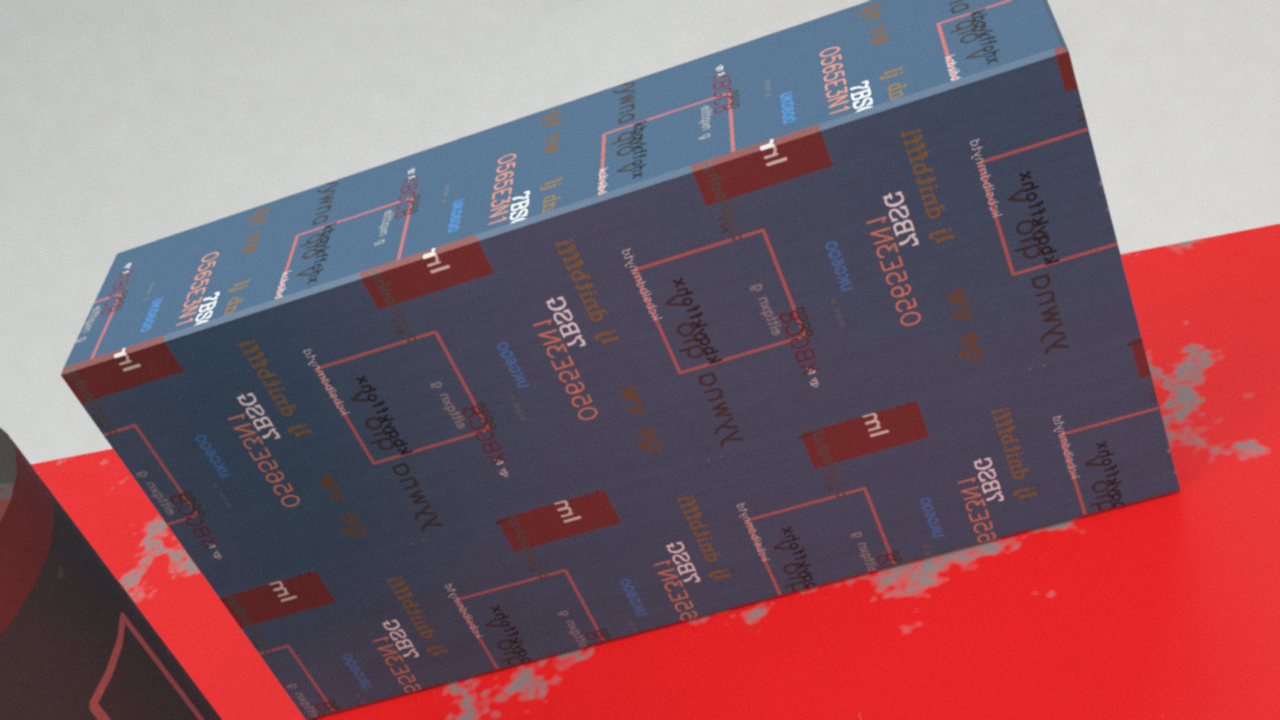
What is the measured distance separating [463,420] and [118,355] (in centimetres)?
5.9

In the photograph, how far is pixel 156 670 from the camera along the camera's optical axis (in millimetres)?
247

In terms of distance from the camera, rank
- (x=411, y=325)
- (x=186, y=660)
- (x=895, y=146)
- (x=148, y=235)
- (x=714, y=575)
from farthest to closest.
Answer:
(x=148, y=235), (x=186, y=660), (x=714, y=575), (x=411, y=325), (x=895, y=146)

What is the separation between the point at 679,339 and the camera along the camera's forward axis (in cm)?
28.8

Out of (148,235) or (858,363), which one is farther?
(148,235)

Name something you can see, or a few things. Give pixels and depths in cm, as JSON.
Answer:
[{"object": "box", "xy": [641, 354], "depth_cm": 28.9}]

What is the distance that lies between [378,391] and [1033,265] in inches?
4.35

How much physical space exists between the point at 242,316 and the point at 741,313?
8.2cm

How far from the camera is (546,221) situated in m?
0.274

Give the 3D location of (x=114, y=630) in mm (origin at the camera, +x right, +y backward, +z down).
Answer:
(-72, -239, 37)

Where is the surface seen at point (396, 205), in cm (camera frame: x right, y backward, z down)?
(-4.1, -29.5, -2.6)

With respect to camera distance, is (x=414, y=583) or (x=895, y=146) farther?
(x=414, y=583)

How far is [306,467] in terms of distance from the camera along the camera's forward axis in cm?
30.5

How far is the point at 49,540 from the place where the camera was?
0.230 m

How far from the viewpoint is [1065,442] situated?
30.0 cm

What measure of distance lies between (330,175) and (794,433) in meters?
1.814

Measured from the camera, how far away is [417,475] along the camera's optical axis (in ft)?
1.002

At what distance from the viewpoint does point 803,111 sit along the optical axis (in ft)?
0.884
